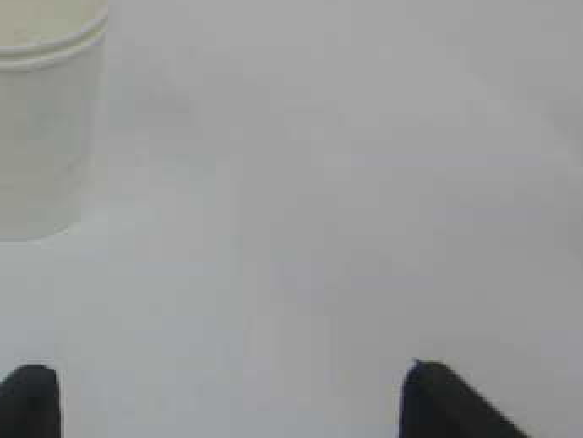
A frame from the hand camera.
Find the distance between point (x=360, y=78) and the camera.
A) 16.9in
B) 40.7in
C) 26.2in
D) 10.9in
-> A
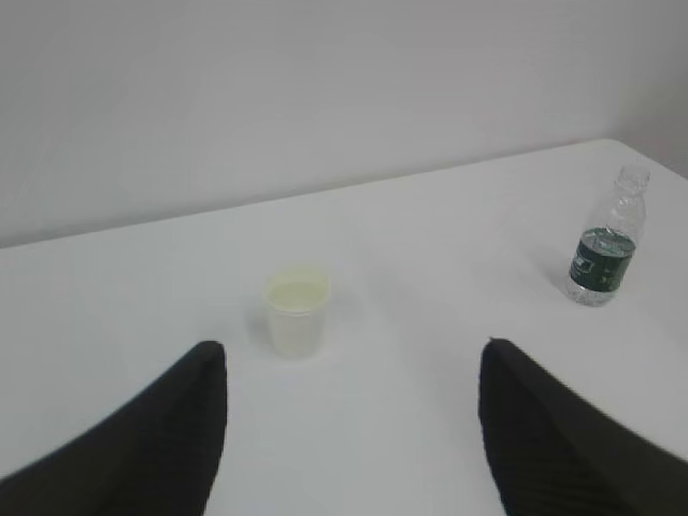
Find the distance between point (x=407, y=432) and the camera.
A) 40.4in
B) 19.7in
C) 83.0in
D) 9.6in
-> B
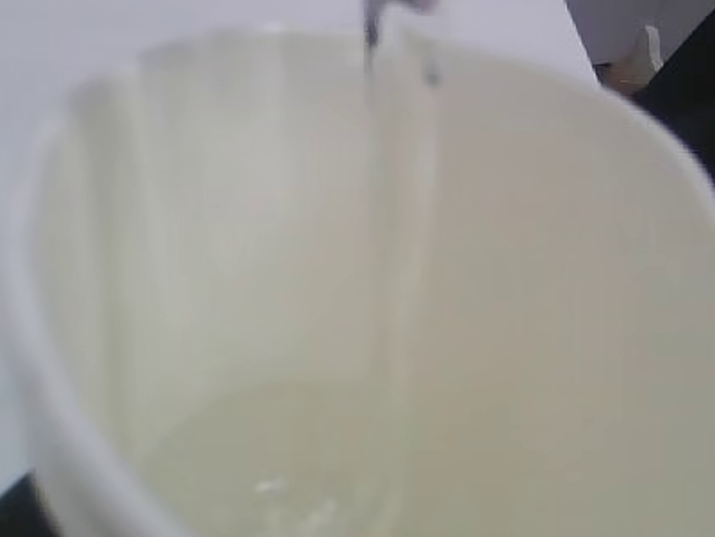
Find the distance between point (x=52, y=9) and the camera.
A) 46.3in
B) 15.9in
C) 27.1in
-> B
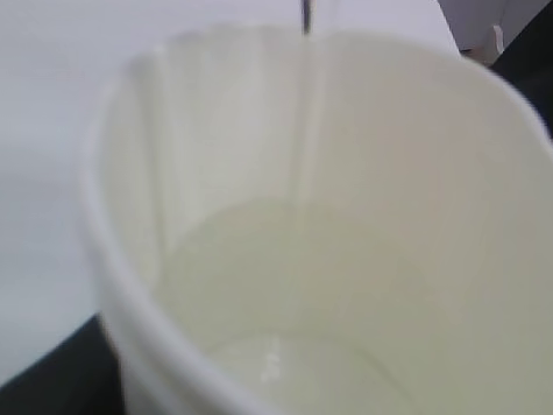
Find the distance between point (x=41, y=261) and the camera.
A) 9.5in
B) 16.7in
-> A
